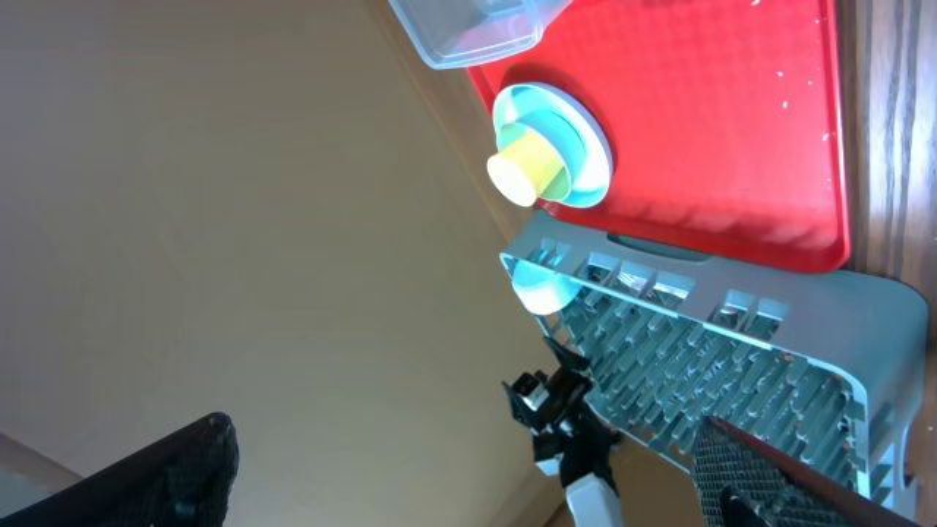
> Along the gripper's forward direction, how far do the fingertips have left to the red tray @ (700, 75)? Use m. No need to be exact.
~0.36m
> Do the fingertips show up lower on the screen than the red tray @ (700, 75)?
yes
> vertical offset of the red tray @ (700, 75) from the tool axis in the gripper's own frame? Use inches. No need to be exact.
2in up
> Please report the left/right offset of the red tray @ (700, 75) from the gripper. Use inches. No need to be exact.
8in to the right
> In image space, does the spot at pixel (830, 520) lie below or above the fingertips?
below
